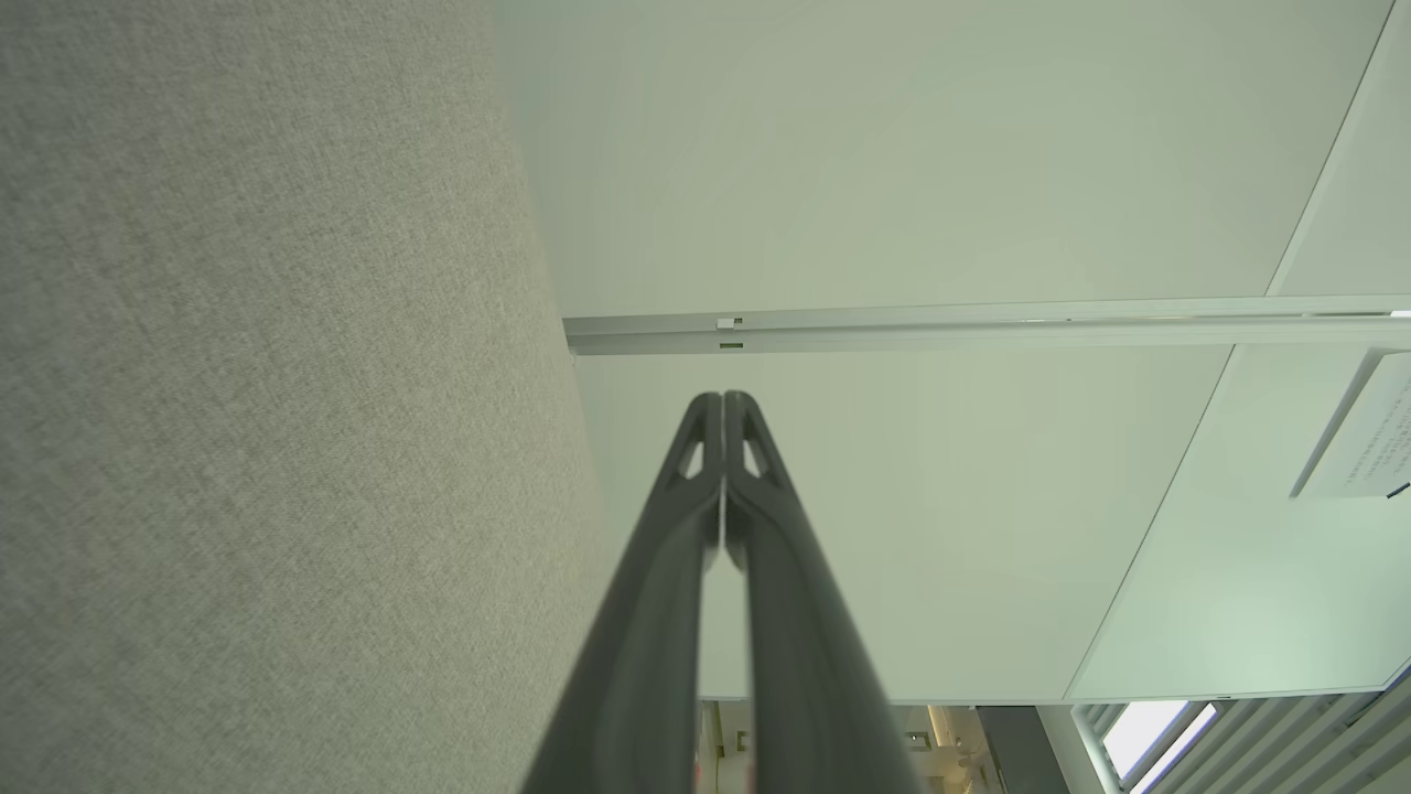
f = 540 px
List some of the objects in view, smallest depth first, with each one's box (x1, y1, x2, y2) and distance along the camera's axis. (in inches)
1. gray fabric partition panel: [0, 0, 606, 792]; 6.8 in
2. white wall panel: [497, 0, 1389, 316]; 26.0 in
3. white wall panel: [577, 347, 1229, 702]; 37.3 in
4. white wall panel: [1070, 345, 1411, 700]; 39.2 in

